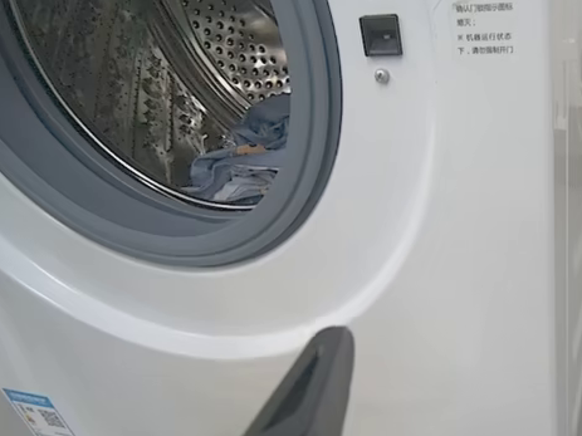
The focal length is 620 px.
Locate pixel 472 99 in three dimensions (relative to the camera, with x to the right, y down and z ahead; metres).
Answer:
(0.093, -0.062, 0.313)

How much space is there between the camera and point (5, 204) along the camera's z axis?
0.561 metres

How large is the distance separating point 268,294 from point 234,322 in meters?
0.047

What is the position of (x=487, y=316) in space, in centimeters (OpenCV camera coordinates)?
(12.2, 6.3, 37.4)

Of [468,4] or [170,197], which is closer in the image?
[468,4]

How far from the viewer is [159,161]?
70.8cm

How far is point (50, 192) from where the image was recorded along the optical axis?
1.742 feet

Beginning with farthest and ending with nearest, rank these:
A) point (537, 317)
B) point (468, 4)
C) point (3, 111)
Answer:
point (3, 111), point (537, 317), point (468, 4)

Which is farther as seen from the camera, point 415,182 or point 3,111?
point 3,111

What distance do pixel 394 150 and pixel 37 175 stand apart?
292 mm

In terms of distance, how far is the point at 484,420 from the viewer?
420mm

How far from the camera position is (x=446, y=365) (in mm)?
410

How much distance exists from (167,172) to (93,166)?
134mm

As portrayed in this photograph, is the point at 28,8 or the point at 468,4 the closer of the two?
the point at 468,4

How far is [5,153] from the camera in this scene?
20.80 inches

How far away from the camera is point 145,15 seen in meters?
0.765

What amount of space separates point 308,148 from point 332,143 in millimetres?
15

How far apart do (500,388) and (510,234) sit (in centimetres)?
12.5

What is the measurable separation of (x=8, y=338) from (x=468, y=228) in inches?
18.48

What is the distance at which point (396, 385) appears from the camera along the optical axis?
1.444 ft

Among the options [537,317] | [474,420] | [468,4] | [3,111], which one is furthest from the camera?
[3,111]

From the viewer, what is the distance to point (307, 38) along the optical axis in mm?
357

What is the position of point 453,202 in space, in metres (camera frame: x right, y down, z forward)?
(0.092, -0.009, 0.347)
